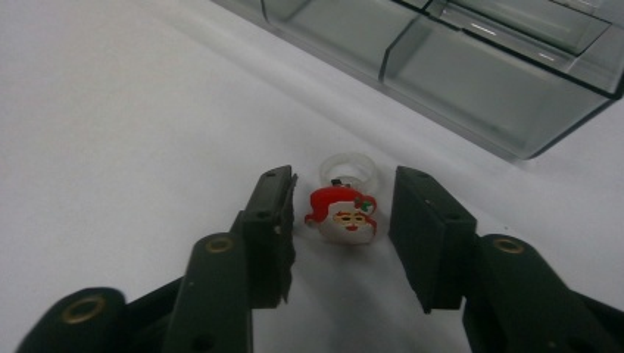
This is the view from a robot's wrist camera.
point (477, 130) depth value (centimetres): 11.9
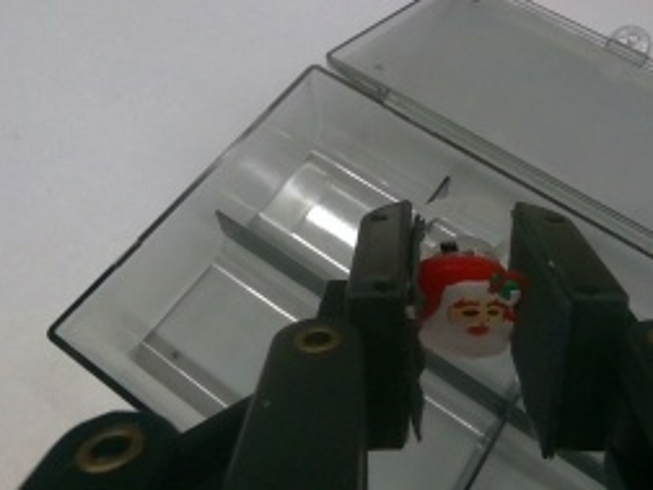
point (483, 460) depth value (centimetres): 18.0
